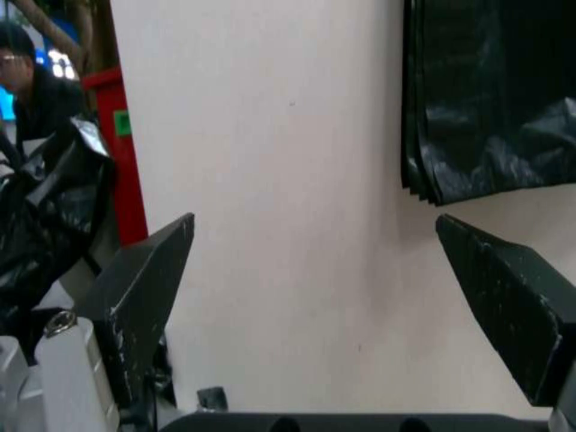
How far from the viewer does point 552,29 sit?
12.65 inches

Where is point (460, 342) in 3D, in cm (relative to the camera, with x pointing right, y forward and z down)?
(28.6, 48.4, 15.8)

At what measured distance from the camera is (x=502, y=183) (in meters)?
0.366

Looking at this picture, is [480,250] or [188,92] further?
[188,92]

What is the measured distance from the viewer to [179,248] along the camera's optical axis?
113 mm

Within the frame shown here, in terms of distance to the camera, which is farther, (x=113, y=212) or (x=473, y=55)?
(x=113, y=212)

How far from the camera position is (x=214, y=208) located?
48.8cm

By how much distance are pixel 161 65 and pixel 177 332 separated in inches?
13.80

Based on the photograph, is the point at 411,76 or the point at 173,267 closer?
the point at 173,267

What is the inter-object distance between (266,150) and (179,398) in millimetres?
410

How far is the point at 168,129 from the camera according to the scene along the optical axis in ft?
1.512

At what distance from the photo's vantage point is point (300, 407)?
0.549 meters

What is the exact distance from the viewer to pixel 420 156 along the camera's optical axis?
365 mm

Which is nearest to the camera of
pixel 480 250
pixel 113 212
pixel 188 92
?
pixel 480 250

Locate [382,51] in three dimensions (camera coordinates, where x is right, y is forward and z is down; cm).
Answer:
(13.2, 41.2, -17.4)

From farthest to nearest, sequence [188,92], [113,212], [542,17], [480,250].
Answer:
[113,212] → [188,92] → [542,17] → [480,250]

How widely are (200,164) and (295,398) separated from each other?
361mm

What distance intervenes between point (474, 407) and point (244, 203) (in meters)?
0.482

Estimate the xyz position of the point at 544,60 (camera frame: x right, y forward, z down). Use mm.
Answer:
(290, 329, -133)

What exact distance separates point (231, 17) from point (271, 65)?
0.075m

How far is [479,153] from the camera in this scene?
35.9cm

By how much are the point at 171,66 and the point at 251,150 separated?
150 millimetres

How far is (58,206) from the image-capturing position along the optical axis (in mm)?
551
